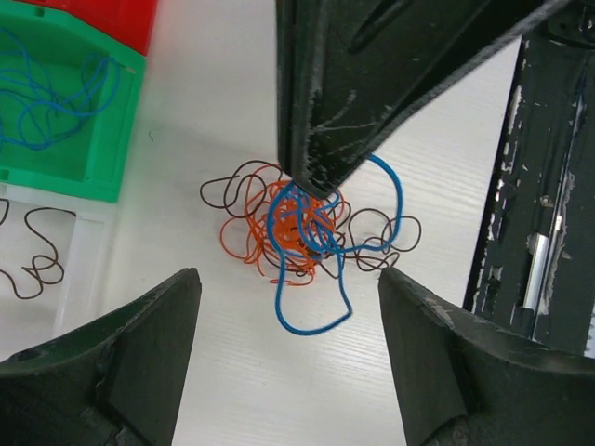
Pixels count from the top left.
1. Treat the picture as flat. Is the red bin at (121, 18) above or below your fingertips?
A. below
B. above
B
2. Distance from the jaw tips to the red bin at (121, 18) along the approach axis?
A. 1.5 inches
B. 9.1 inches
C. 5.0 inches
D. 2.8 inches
B
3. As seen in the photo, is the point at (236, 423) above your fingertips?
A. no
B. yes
A
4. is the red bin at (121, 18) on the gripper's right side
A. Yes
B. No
B
